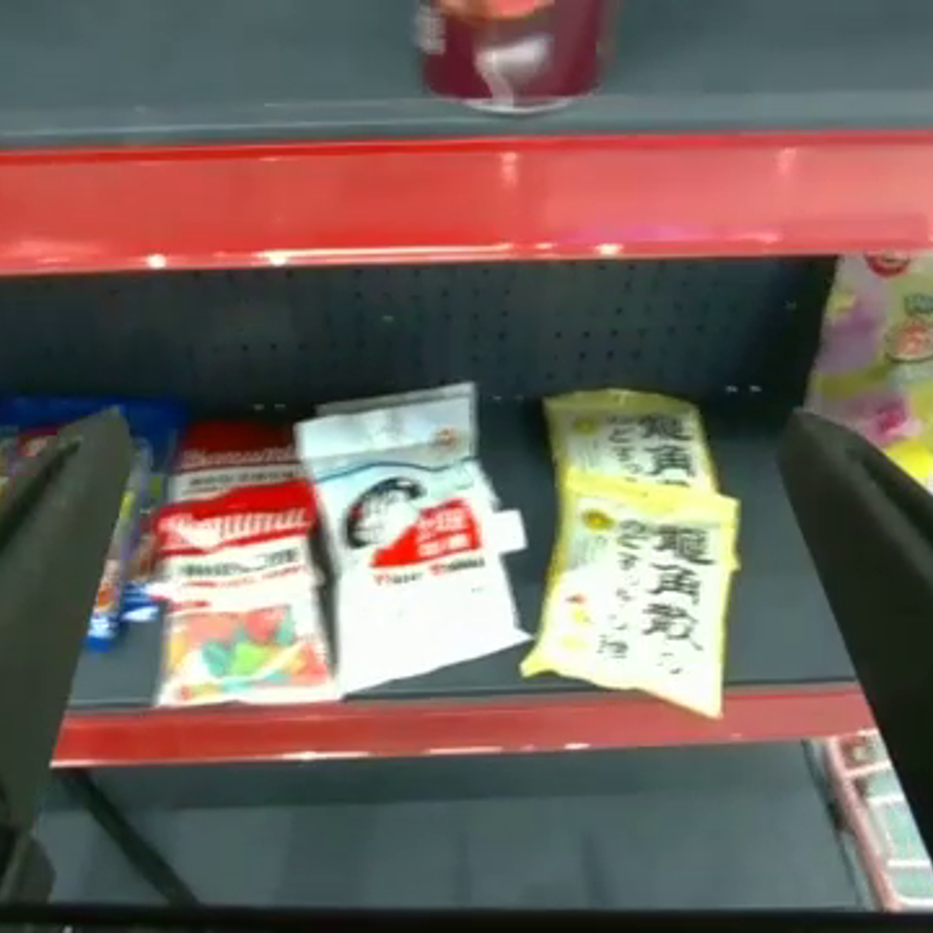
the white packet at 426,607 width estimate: 121 millimeters
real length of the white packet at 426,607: 210 millimeters
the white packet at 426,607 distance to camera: 616 millimeters
